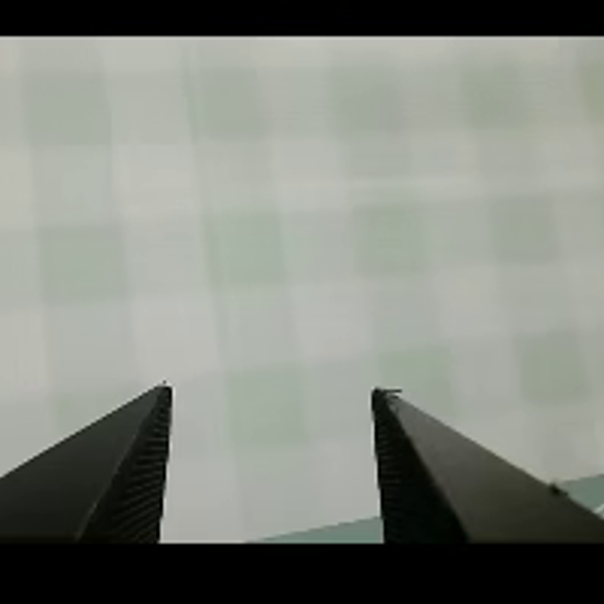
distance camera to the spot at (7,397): 31.3 cm
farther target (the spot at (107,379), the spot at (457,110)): The spot at (457,110)
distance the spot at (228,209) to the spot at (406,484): 27.2 cm
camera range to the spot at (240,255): 35.3 cm
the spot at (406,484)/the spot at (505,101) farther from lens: The spot at (505,101)
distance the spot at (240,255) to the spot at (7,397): 12.4 cm
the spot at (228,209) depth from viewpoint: 35.6 cm
